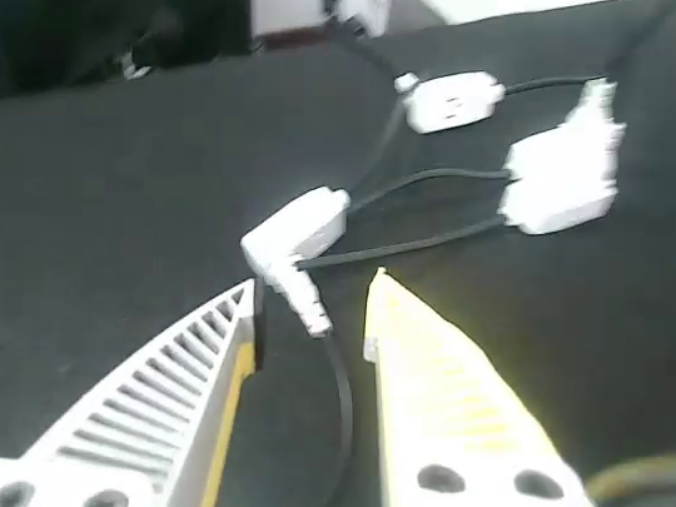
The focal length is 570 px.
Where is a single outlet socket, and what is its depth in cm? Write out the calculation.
Position in the image: (455, 103)
Edges: (408, 111), (502, 90)
Apparent size = sqrt((502 - 408)^2 + (111 - 90)^2) = 96 px
Real size: about 6.6 cm
Depth = focal length * real size / apparent size = 570 * 6.6 / 96 = 39.2 cm
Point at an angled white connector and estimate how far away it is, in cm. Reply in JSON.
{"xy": [298, 230], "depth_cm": 28.7}
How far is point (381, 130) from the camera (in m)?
0.40
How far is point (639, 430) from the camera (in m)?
0.24
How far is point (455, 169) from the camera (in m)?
0.36
